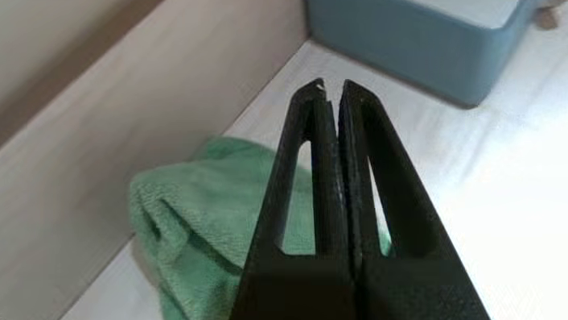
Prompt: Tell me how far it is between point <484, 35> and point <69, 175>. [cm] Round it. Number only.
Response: 27

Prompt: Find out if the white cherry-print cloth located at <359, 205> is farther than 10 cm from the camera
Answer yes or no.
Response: Not in view.

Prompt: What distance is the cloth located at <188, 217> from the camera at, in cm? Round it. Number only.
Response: 28

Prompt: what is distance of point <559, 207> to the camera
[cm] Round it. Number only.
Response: 36

